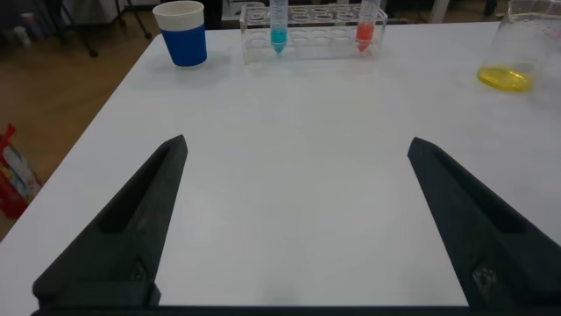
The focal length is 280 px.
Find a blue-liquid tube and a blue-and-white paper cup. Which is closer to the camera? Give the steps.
Blue-liquid tube: at (277, 43), depth ≈ 47.3 cm
Blue-and-white paper cup: at (180, 17), depth ≈ 41.3 cm
Compare the depths: 41.3 < 47.3
Closer to the camera: blue-and-white paper cup
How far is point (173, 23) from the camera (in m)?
0.418
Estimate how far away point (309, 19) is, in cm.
49.8
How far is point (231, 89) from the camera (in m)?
0.431
